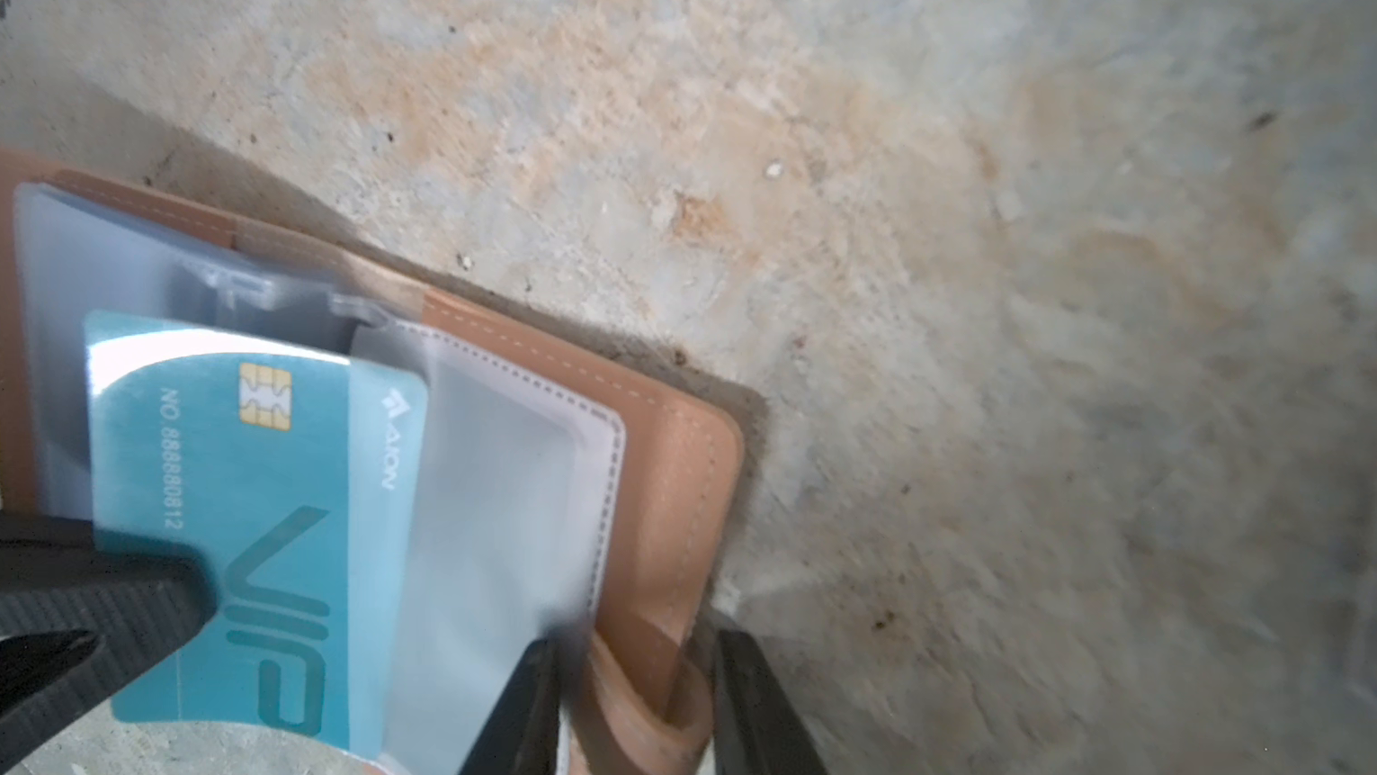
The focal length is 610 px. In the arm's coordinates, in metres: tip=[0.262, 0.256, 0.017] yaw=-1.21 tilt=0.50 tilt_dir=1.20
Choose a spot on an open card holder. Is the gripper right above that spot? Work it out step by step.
Open card holder: at (673, 473)
Where the gripper would land: (645, 660)
Offset right in the image ≈ 0.003 m
Offset up in the image ≈ 0.029 m
Image right, in the arm's axes = (cos(yaw), sin(yaw)) = (cos(-1.21), sin(-1.21)) = (0.353, -0.936)
Image up, in the arm's axes = (-sin(yaw), cos(yaw)) = (0.936, 0.353)
Move = offset right × image right + offset up × image up = 0.003 × (0.353, -0.936) + 0.029 × (0.936, 0.353) = (0.028, 0.007) m
Goal = tip + move = (0.262, 0.256) + (0.028, 0.007) = (0.290, 0.263) m
Length of the move = √(0.028² + 0.007²) = 0.029 m
Lined up (within 0.02 m)? 0.029 ≥ 0.02, so no
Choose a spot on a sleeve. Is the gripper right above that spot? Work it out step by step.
Sleeve: at (494, 492)
Where the gripper would land: (645, 660)
Offset right in the image ≈ -0.027 m
Offset up in the image ≈ 0.022 m
Image right, in the arm's axes = (cos(yaw), sin(yaw)) = (cos(-1.21), sin(-1.21)) = (0.353, -0.936)
Image up, in the arm's axes = (-sin(yaw), cos(yaw)) = (0.936, 0.353)
Move = offset right × image right + offset up × image up = -0.027 × (0.353, -0.936) + 0.022 × (0.936, 0.353) = (0.011, 0.033) m
Goal = tip + move = (0.262, 0.256) + (0.011, 0.033) = (0.273, 0.289) m
Length of the move = √(0.011² + 0.033²) = 0.035 m
Lined up (within 0.02 m)? 0.035 ≥ 0.02, so no
